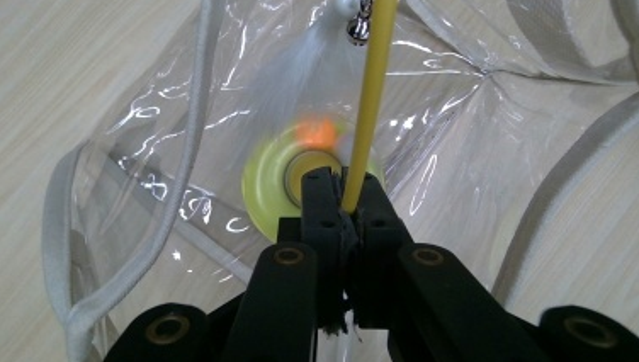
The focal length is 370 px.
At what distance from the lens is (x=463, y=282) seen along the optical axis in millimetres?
67

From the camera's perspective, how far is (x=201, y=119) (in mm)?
274

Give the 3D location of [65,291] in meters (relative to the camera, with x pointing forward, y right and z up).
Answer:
(0.116, -0.083, -0.036)

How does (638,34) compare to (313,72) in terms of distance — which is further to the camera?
(313,72)

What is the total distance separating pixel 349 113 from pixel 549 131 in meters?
0.161

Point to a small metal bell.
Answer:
(359, 33)

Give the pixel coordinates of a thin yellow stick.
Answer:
(373,85)

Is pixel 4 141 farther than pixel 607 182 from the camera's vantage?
No

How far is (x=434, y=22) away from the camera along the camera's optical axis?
28.6 cm

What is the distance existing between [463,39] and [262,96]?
0.162 m

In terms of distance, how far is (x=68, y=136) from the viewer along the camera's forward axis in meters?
0.266

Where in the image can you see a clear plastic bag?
[157, 130]

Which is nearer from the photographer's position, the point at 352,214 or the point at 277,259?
the point at 277,259

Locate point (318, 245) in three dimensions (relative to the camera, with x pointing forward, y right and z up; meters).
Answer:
(0.087, 0.000, -0.015)

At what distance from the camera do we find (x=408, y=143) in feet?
0.943

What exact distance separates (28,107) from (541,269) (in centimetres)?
41.1

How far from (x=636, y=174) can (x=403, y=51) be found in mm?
212

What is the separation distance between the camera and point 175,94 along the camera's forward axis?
272 millimetres

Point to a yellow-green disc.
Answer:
(272, 187)

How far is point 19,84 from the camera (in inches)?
10.40

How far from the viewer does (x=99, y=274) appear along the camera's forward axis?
0.869 ft
